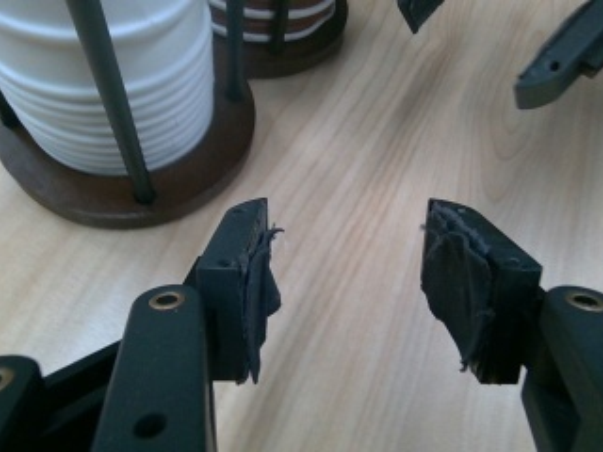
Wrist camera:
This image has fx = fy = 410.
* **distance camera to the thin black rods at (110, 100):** 10.8 centimeters
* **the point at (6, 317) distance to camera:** 14.5 centimeters
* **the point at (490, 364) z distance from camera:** 8.0 centimeters
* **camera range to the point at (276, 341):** 15.6 centimeters
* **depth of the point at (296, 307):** 16.3 centimeters
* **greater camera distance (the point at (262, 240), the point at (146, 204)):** the point at (146, 204)
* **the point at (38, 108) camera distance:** 13.1 centimeters
